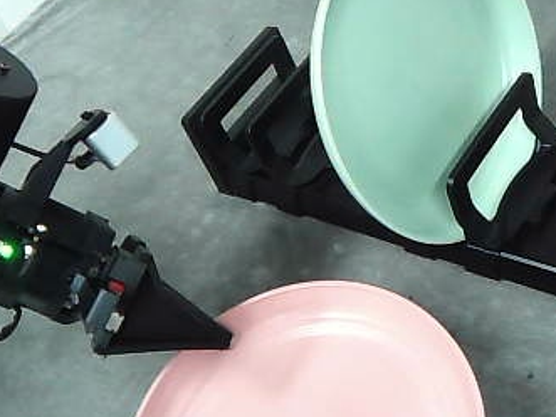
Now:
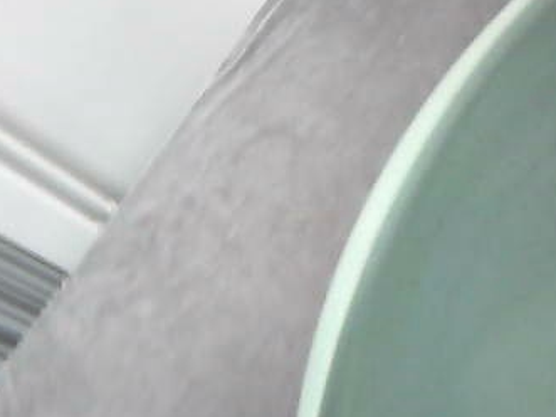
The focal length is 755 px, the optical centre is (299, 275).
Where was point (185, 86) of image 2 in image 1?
out of view
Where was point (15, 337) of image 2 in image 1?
out of view
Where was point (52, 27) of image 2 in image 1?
out of view
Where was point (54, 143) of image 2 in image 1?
out of view
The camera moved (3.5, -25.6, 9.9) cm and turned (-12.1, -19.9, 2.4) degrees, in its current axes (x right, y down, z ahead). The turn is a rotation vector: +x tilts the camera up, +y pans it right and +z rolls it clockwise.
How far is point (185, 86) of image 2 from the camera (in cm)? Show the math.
In image 1: out of view, so can't triangulate
Depth ≈ 158.8 cm
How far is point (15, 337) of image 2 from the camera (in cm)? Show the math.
In image 1: out of view, so can't triangulate
Depth ≈ 157.7 cm
